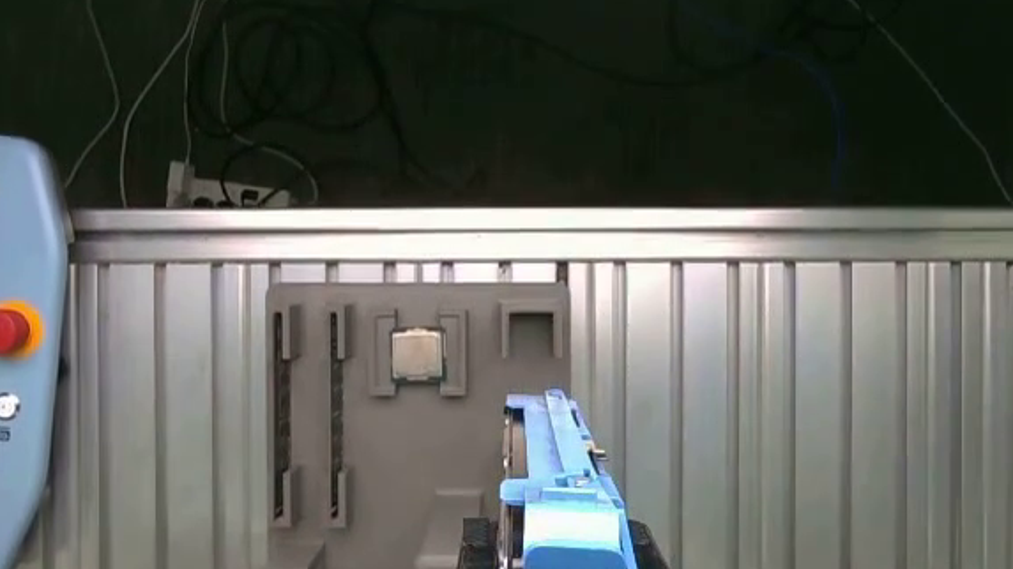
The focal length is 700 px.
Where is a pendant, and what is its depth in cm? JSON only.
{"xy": [6, 380], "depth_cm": 44.7}
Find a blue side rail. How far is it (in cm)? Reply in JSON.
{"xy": [547, 440], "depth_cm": 18.8}
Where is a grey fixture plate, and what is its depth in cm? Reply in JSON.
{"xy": [335, 557], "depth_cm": 47.8}
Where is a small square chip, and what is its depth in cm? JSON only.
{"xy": [418, 354], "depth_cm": 46.6}
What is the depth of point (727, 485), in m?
0.491
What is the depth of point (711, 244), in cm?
49.0
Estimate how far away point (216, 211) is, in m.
0.485
